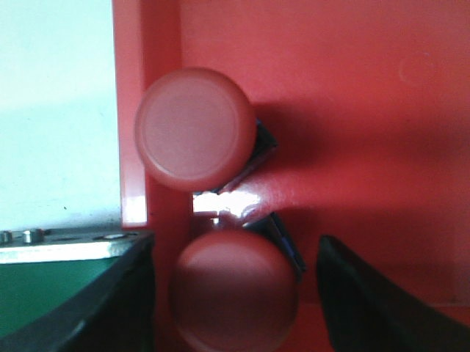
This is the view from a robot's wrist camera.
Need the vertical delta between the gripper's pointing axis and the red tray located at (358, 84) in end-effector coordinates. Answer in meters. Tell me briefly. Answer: Just 0.047 m up.
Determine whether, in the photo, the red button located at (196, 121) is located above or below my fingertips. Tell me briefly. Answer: The red button located at (196, 121) appears above the fingertips in the photo.
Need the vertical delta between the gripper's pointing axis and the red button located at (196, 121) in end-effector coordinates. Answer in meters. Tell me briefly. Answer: Just 0.045 m up.
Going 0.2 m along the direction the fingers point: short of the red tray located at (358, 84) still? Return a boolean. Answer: false
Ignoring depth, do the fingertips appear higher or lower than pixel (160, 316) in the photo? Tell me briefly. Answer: The fingertips are higher in the photo.
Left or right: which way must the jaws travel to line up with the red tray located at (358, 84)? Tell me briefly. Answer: Looks like right.
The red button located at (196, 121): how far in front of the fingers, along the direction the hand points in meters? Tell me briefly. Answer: About 0.009 m.
